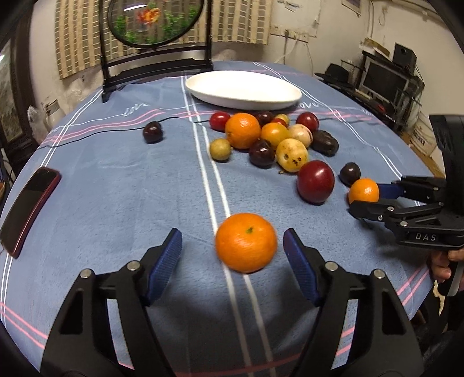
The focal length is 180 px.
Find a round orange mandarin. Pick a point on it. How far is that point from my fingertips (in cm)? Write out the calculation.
Where the fingertips would meet: at (231, 230), depth ≈ 13.1 cm
Round orange mandarin: at (246, 242), depth ≈ 10.9 cm
Forward = object depth - fingertip depth = 10.9 - 13.1 = -2.2 cm
Right of the fingertips ≈ 0.9 cm
Down from the fingertips ≈ 0.2 cm
Straight-line distance = √(forward² + right² + down²) = √((-2.2)² + 0.9² + 0.2²) = 2.4 cm
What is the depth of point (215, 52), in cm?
96.6
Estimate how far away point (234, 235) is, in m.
0.112
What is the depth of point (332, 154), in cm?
23.0
